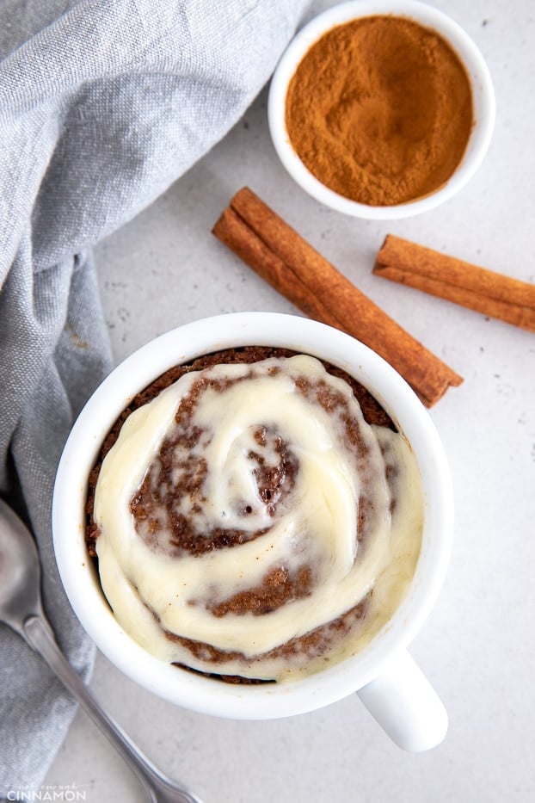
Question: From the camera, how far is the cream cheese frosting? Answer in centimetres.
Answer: 27.9 centimetres

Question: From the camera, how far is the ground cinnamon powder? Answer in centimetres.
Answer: 33.7 centimetres

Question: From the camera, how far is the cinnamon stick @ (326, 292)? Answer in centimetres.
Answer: 33.9 centimetres

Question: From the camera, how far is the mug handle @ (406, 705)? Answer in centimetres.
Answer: 28.0 centimetres

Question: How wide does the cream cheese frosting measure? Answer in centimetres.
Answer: 7.6 centimetres

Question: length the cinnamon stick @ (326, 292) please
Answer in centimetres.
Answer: 7.7 centimetres

